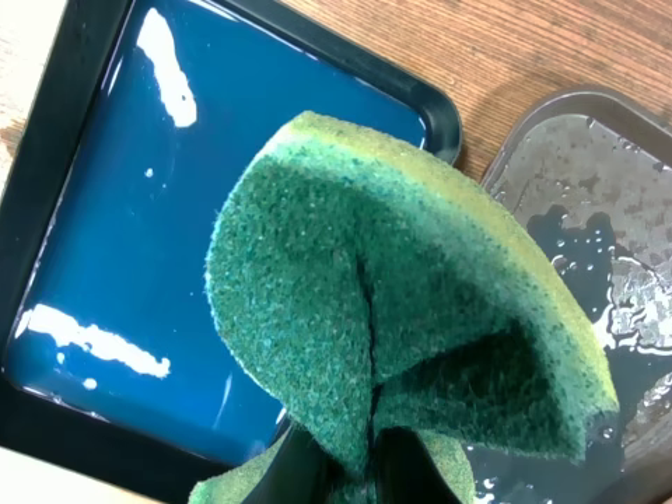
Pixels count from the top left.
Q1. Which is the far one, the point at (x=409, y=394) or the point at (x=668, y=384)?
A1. the point at (x=668, y=384)

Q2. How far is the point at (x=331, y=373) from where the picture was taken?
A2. about 8 centimetres

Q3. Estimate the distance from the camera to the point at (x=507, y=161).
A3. about 26 centimetres

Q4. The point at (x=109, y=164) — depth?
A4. about 25 centimetres

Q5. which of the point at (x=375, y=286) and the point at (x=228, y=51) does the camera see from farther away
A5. the point at (x=228, y=51)

